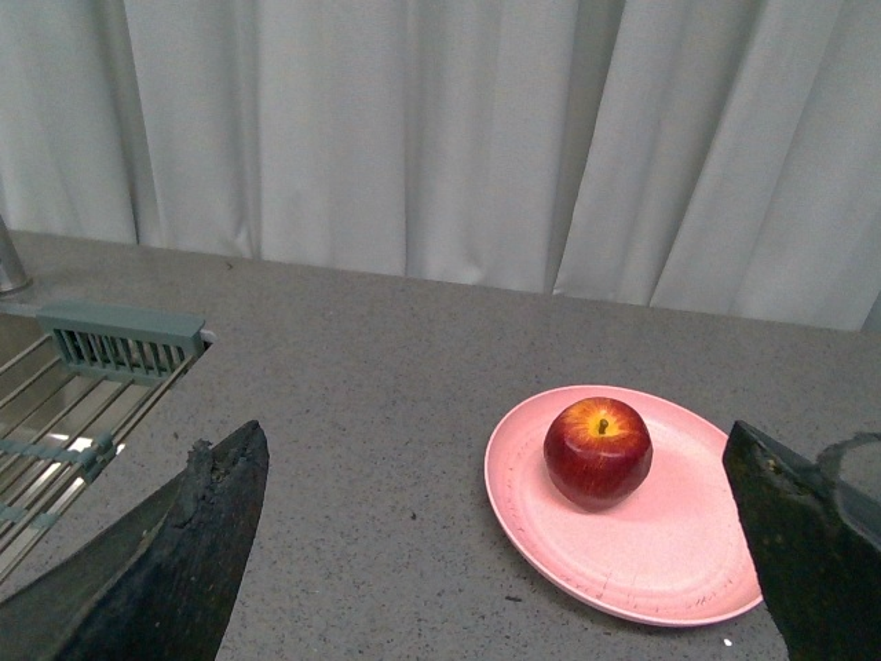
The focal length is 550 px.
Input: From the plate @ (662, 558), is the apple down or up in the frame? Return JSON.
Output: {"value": "up"}
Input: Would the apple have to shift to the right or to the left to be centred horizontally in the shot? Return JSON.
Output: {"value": "left"}
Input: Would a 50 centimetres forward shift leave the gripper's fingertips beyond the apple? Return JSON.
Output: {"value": true}
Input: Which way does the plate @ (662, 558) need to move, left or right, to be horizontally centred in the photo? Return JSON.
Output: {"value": "left"}
